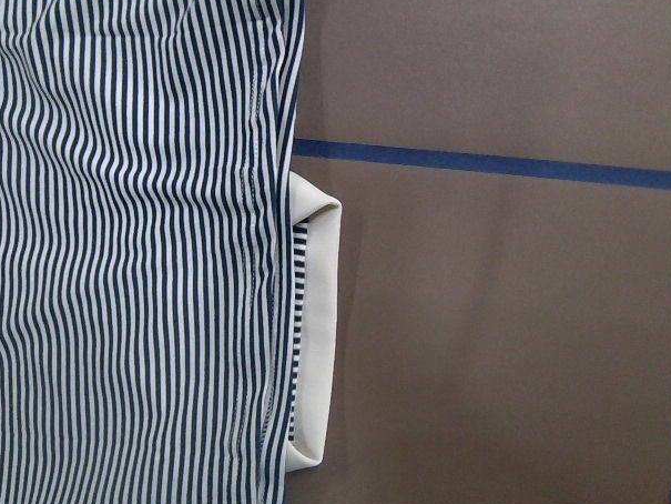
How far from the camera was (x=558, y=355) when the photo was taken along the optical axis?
0.961 ft

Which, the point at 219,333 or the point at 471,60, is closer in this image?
the point at 471,60

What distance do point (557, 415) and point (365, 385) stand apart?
0.110 m

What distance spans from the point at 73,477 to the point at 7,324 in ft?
0.350

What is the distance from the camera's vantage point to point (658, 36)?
278 millimetres

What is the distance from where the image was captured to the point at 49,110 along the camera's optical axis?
317 millimetres

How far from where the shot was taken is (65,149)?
0.315m

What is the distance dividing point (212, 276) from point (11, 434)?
0.173 meters

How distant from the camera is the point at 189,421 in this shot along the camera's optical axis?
31.4 cm

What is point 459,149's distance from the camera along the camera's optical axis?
29.3 centimetres

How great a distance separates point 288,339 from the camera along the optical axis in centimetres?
29.9

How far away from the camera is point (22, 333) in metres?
0.326

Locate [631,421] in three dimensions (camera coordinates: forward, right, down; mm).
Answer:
(290, 166, 95)

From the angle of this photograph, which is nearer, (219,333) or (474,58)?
(474,58)

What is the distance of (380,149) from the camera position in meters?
0.298

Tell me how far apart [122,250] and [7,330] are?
94 mm

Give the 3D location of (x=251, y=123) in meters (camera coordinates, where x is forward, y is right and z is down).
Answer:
(0.295, -0.049, -0.074)

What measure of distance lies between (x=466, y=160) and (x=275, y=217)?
0.373 ft

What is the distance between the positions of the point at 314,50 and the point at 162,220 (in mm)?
136

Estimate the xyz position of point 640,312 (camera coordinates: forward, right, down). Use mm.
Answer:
(287, 169, 34)
